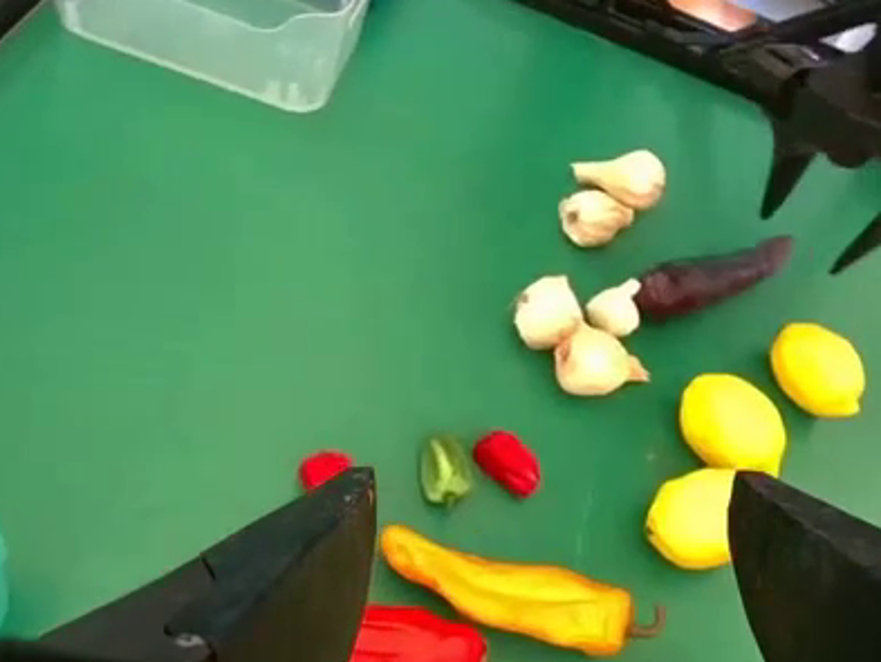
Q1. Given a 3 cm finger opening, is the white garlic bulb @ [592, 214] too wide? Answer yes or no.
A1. yes

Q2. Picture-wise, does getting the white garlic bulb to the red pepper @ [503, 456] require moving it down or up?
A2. down

